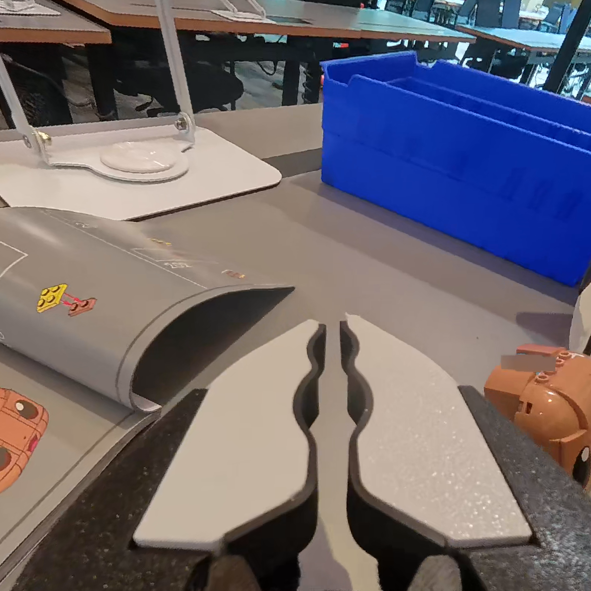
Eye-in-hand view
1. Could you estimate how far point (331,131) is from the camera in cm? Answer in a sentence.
Point (331,131) sits 40.2 cm from the camera.
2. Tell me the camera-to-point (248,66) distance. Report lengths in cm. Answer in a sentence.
From the lens, point (248,66) is about 438.0 cm away.
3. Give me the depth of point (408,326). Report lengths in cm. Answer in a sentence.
The depth of point (408,326) is 26.9 cm.
